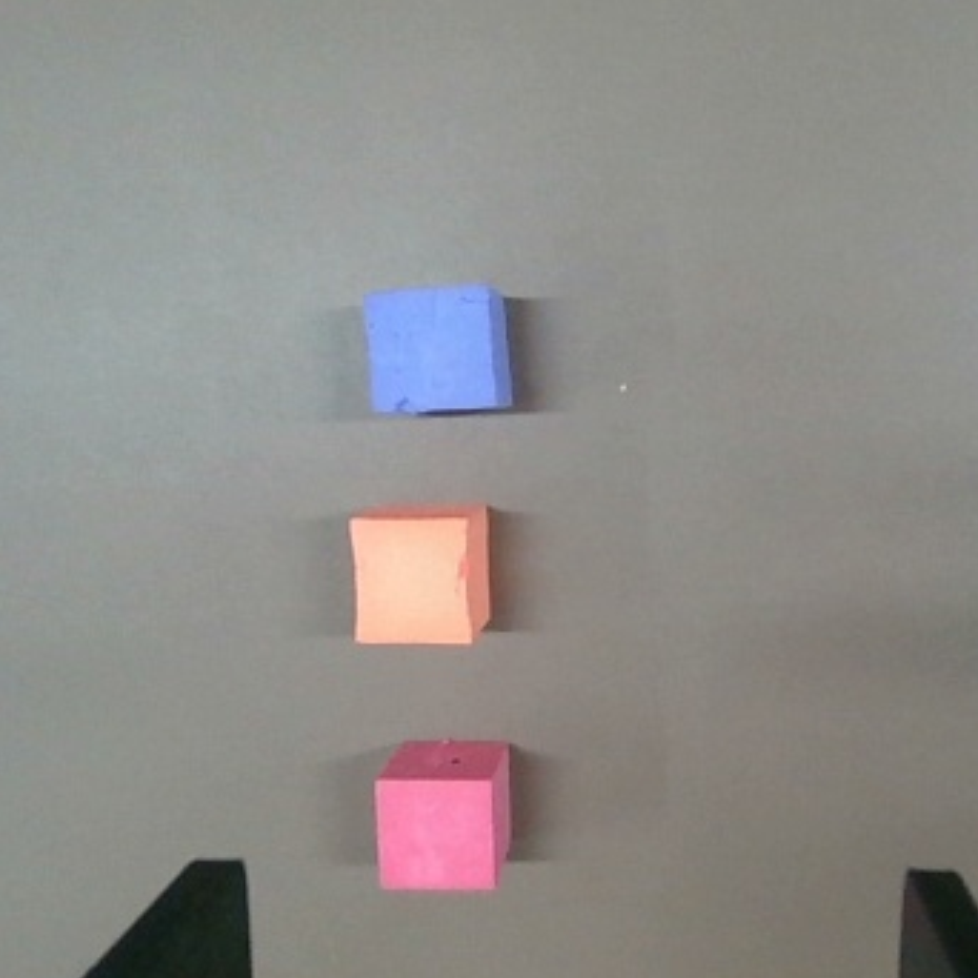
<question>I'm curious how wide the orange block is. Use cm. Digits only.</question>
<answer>6.6</answer>
